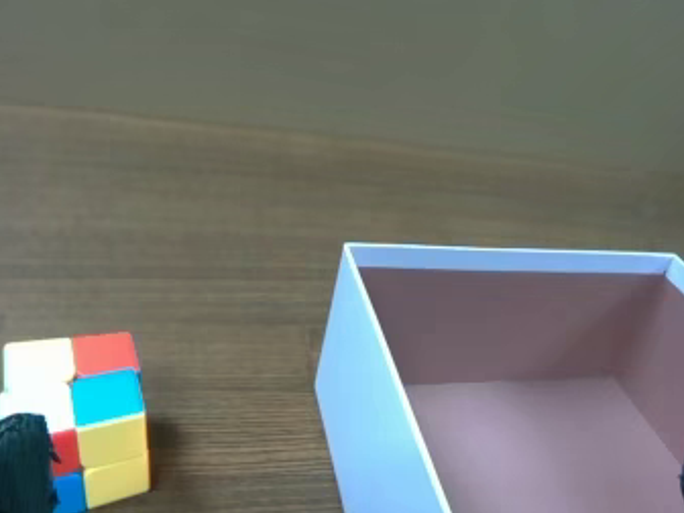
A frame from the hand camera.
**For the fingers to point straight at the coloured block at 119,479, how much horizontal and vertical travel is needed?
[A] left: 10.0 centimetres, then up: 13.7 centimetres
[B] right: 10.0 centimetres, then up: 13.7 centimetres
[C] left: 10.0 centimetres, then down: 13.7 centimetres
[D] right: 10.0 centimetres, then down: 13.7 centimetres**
[C]

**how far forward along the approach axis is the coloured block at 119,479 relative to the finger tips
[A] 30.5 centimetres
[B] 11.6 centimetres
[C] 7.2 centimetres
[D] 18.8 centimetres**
[B]

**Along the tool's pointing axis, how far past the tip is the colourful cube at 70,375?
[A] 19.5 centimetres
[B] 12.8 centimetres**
[B]

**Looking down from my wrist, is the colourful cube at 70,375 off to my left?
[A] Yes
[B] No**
[A]

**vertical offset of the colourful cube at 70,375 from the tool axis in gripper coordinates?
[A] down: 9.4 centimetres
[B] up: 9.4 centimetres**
[A]

